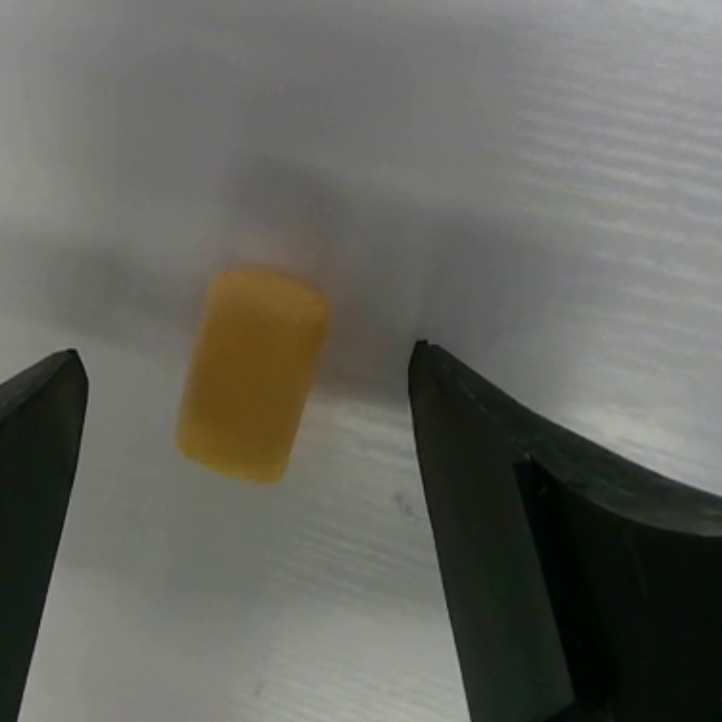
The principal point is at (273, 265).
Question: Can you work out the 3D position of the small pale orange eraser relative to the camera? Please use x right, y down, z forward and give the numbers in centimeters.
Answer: -0.1, 1.0, 14.8

